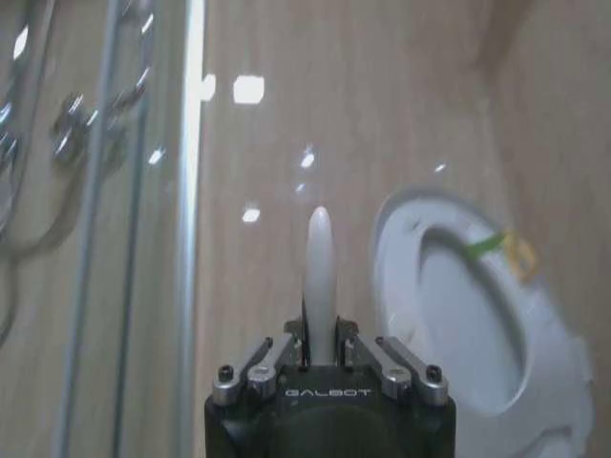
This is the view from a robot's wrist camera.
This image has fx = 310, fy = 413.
Input: What is the distance between the camera and point (x=292, y=129) in m?
Output: 0.882 m
Input: Please verify whether the lens is less than 0.4 m from point (x=249, y=339). (yes/no)
Output: no
Input: Estimate how far from the lens point (x=369, y=162) is. (Unit: m)
Output: 0.891 m
Input: Who is nearer to the camera, point (x=240, y=321) or point (x=318, y=164)?
Output: point (x=240, y=321)
Input: Does point (x=596, y=303) fall at a range of less than 0.37 m from the camera? (yes/no)
Output: no
Input: Compute the depth of point (x=218, y=107) in camera coordinates. (Unit: m)
Output: 0.863 m
